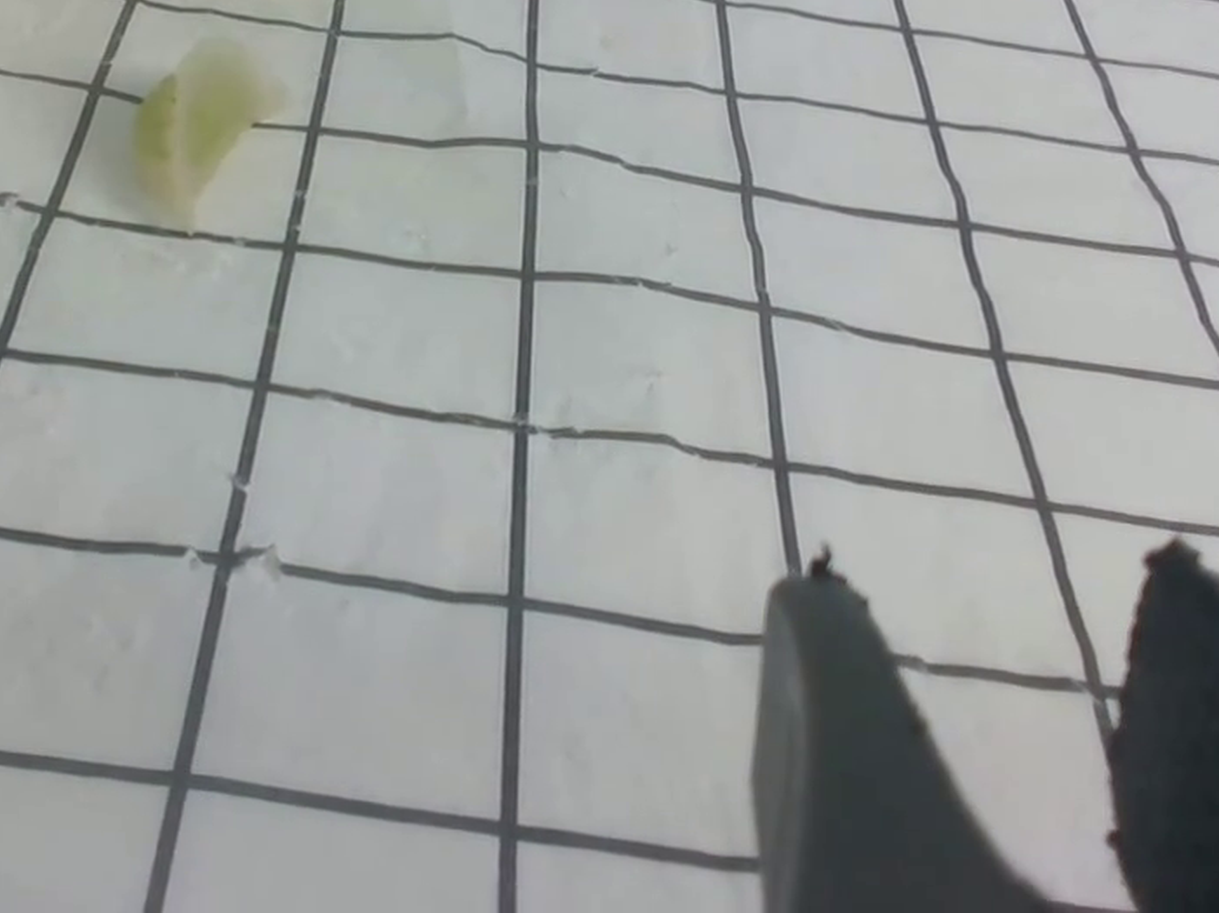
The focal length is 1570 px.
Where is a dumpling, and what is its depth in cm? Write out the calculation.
Location: (216, 98)
Edges: (151, 92), (230, 149)
Apparent size = √((230 - 151)² + (149 - 92)²) = 97 px
Real size ≈ 2.1 cm
Depth = focal length · real size / apparent size = 1570 · 2.1 / 97 = 34.0 cm
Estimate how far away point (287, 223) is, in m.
0.313
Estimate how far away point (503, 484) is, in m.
0.268
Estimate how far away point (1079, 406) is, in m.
0.290
